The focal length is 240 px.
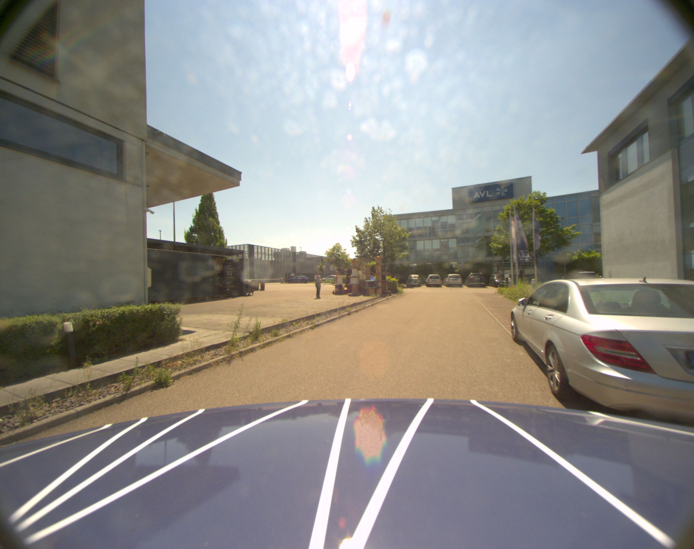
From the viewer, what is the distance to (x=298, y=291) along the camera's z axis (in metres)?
23.2

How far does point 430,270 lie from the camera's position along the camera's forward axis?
3517 centimetres

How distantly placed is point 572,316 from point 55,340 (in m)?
7.27

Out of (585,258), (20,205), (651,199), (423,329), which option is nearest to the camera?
(20,205)

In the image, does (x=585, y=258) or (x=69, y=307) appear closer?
(x=69, y=307)

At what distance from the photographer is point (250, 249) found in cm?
5579

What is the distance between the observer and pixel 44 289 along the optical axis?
4429mm

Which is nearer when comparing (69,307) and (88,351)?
(88,351)

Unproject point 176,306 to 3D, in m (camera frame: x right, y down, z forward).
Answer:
(-10.17, 1.71, 14.43)

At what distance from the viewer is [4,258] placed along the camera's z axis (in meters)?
4.02

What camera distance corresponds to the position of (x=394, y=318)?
32.1ft

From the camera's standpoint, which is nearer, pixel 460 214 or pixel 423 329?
pixel 423 329

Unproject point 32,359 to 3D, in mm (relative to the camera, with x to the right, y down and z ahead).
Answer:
(-4526, 1180, 3494)

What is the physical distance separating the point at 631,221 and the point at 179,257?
24030 millimetres

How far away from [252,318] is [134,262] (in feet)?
14.1

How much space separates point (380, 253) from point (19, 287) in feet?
88.9

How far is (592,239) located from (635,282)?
26.1m

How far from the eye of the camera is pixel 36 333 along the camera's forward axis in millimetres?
3549

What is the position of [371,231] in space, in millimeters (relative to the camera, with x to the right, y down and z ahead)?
(3064, -5962, 32057)

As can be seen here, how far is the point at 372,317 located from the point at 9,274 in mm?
9249

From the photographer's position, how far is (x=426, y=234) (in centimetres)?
3927

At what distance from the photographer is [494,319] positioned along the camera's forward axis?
8856mm

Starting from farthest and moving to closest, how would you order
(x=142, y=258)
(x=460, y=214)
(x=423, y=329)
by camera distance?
(x=460, y=214) → (x=423, y=329) → (x=142, y=258)
